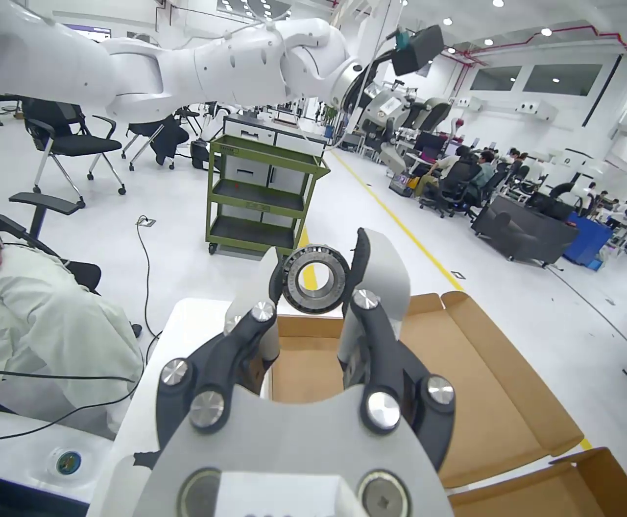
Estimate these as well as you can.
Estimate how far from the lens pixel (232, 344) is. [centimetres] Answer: 8
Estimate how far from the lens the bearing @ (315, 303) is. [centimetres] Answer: 12
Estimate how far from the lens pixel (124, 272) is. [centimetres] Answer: 137
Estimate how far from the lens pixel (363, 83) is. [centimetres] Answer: 32
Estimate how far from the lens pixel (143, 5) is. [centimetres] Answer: 477
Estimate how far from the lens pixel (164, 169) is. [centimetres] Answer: 272
